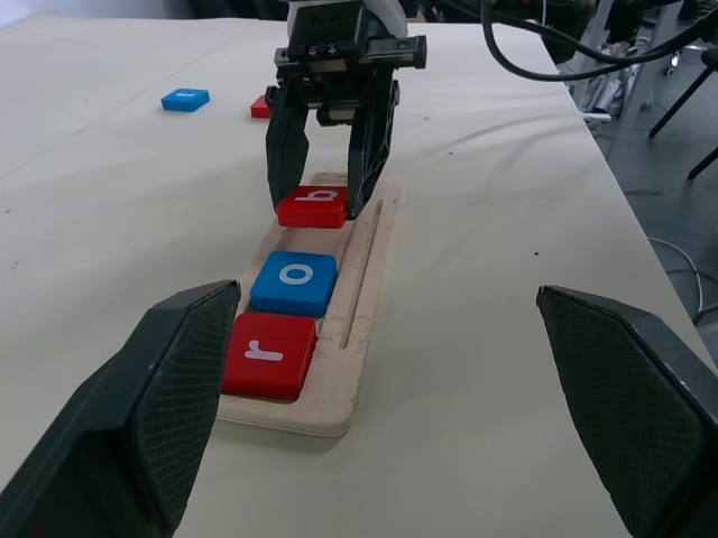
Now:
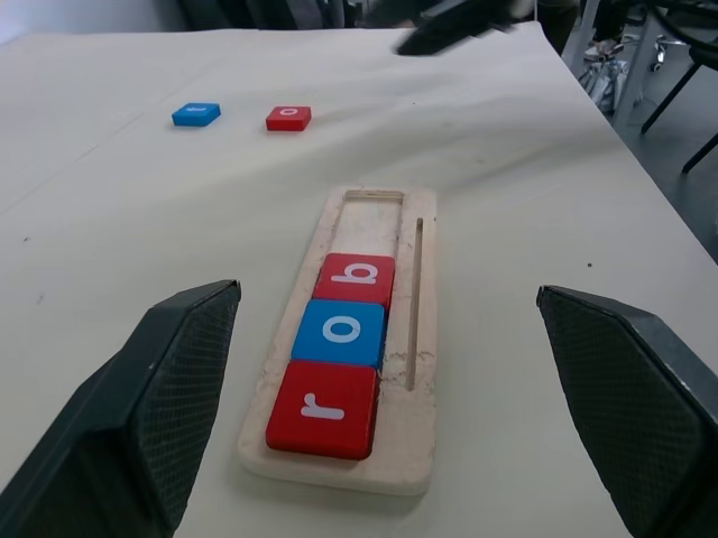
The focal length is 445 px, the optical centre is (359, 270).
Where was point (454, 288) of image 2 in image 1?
[404, 264]
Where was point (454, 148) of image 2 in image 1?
[428, 138]
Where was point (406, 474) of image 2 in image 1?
[326, 416]
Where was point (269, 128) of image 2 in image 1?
[253, 115]
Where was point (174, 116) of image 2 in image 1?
[163, 100]
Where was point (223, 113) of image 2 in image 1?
[212, 100]
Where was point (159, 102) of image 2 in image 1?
[152, 86]
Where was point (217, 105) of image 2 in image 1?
[206, 92]
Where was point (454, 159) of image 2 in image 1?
[426, 149]
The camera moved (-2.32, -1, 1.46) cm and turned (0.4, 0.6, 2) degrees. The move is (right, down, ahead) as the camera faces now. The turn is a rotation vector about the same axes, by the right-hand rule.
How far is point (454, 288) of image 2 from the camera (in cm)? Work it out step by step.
Match in image 1: (404, 264)
Lens distortion: small
With the camera's turn undone = (404, 264) rotated by (-0.4, -0.6, -2) degrees = (399, 266)
Disparity in x = 399 - 454 = -55 px
Pixels from centre = 399 - 359 = 40 px
Depth = (focal length * move right - pixels from centre * move ahead) / disparity = (445 * (-2.32) - 40 * 1.46) / (-55) = (-1032.4 - 58.4) / (-55) = -1090.8 / (-55) = 19.8 cm
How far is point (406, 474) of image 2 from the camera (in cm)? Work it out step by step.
Match in image 1: (326, 416)
Lens distortion: small
With the camera's turn undone = (326, 416) rotated by (-0.4, -0.6, -2) degrees = (326, 421)
Disparity in x = 326 - 406 = -80 px
Pixels from centre = 326 - 359 = -33 px
Depth = (focal length * move right - pixels from centre * move ahead) / disparity = (445 * (-2.32) - (-33) * 1.46) / (-80) = (-1032.4 - (-48.18)) / (-80) = -984.22 / (-80) = 12.3 cm
